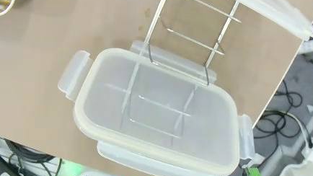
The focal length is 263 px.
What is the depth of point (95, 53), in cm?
35.0
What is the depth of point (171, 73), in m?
0.328
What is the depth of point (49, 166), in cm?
62.4
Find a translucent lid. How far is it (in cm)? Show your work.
Pixel: (158, 113)
Endpoints: (83, 84), (237, 139)
Apparent size = sqrt((237 - 83)^2 + (139 - 84)^2) = 164 px
Physical size: about 18.1 cm
Depth = focal length * physical size / apparent size = 263 * 18.1 / 164 = 29.0 cm
